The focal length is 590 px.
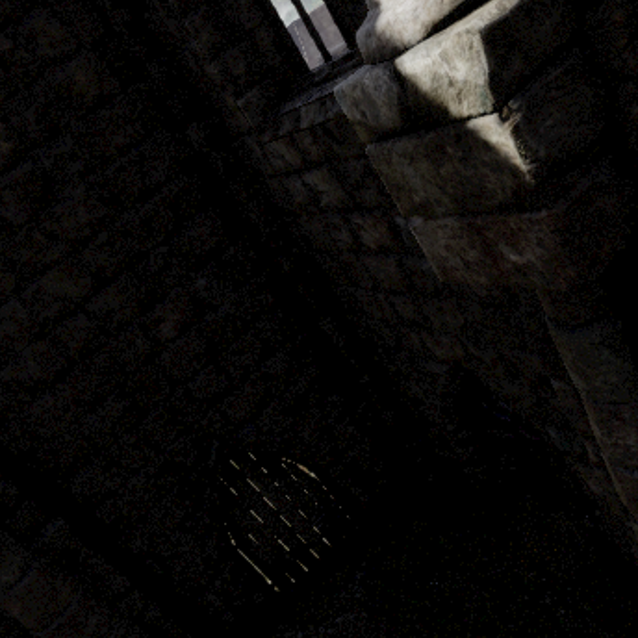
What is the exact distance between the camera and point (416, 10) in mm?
2423

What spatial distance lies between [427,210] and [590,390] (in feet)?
5.05

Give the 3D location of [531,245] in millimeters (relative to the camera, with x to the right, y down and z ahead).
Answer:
(963, -328, 2696)

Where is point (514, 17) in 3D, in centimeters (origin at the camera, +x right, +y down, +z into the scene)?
(72, -110, 224)

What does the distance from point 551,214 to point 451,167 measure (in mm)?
502

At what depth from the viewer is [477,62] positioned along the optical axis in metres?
2.21

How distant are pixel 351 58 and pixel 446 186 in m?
2.08

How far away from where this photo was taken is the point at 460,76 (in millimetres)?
2309

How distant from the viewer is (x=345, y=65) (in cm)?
446

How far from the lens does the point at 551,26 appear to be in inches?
91.4

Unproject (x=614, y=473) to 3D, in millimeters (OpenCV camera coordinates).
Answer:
(2061, 1077, 4056)

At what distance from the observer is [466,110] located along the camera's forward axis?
2.40 meters

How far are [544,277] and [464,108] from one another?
880 mm

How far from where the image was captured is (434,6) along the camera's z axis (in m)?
2.37

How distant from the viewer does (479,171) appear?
2.62 meters

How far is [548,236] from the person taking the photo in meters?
2.57
